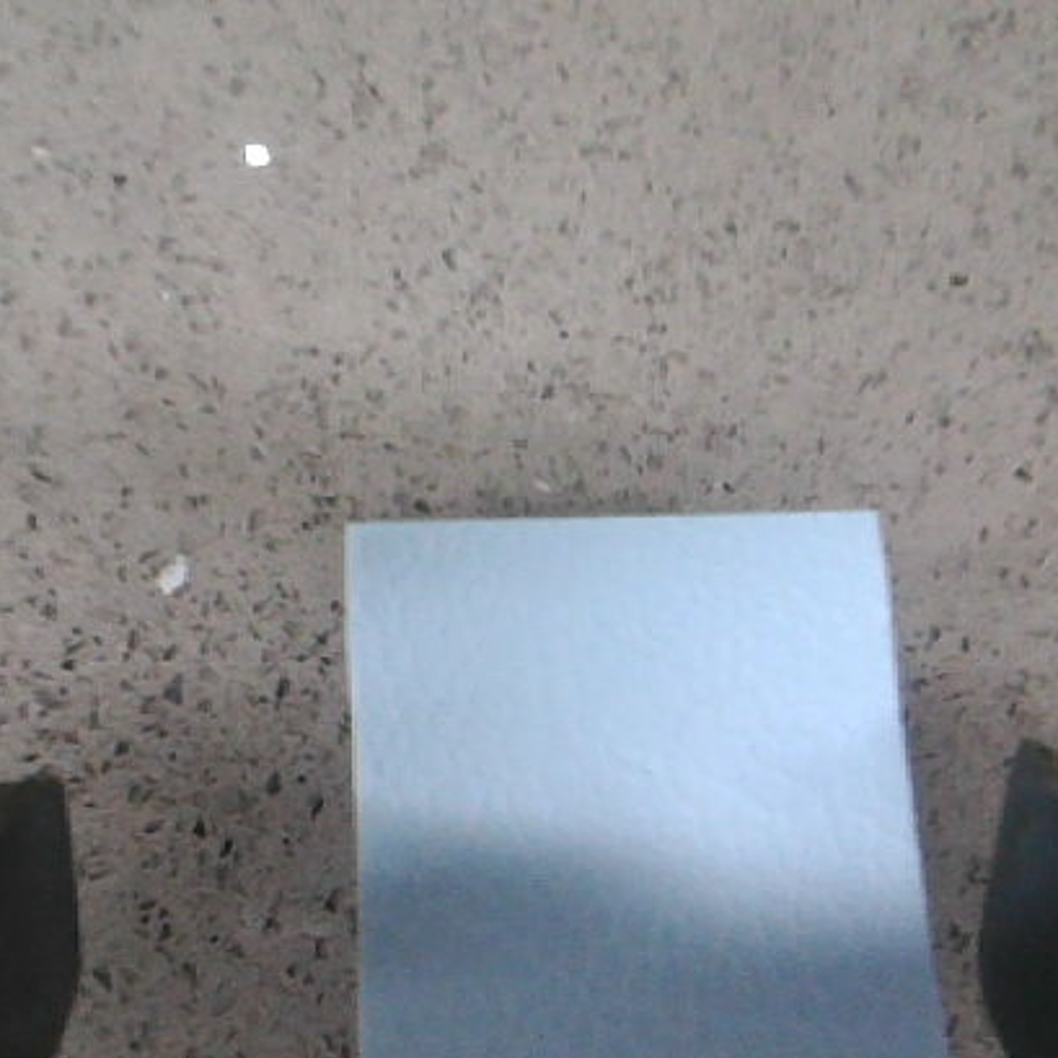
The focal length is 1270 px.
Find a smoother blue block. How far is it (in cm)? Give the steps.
Position in the image: (645, 885)
Edges: (360, 823), (910, 807)
Apparent span = √((910 − 360)² + (823 − 807)²) = 550 px
Physical span ≈ 5.7 cm
Distance = focal length × physical span ÷ apparent span = 1270 × 5.7 ÷ 550 = 13.2 cm
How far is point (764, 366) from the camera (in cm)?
21.2
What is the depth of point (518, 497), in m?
0.202
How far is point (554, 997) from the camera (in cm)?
12.5
